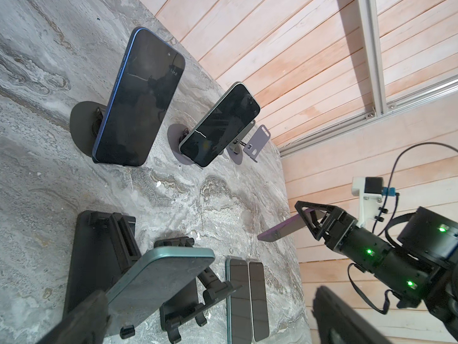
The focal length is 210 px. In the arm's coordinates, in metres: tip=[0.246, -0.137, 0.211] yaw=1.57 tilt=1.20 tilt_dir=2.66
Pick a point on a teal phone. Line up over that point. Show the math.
Teal phone: at (163, 278)
Spot straight below the gripper: (59, 301)
Gap right in the image ≈ 0.031 m
Gap up in the image ≈ 0.014 m
Image right, in the arm's axes = (cos(yaw), sin(yaw)) = (cos(1.57), sin(1.57)) = (0.001, 1.000)
Image up, in the arm's axes = (-sin(yaw), cos(yaw)) = (-1.000, 0.001)
Move = gap right × image right + gap up × image up = 0.031 × (0.001, 1.000) + 0.014 × (-1.000, 0.001) = (-0.014, 0.031) m
Goal = tip + move = (0.246, -0.137) + (-0.014, 0.031) = (0.232, -0.106) m
Length of the move = √((-0.014)² + 0.031²) = 0.034 m
Already lined up (within 0.02 m)? 0.034 ≥ 0.02, so no
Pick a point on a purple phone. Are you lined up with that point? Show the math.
Purple phone: at (286, 228)
Spot straight below the gripper: (59, 301)
Gap right in the image ≈ 0.362 m
Gap up in the image ≈ 0.128 m
Image right, in the arm's axes = (cos(yaw), sin(yaw)) = (cos(1.57), sin(1.57)) = (0.001, 1.000)
Image up, in the arm's axes = (-sin(yaw), cos(yaw)) = (-1.000, 0.001)
Move = gap right × image right + gap up × image up = 0.362 × (0.001, 1.000) + 0.128 × (-1.000, 0.001) = (-0.128, 0.362) m
Goal = tip + move = (0.246, -0.137) + (-0.128, 0.362) = (0.118, 0.225) m
Length of the move = √((-0.128)² + 0.362²) = 0.384 m
Lined up (within 0.02 m)? 0.384 ≥ 0.02, so no
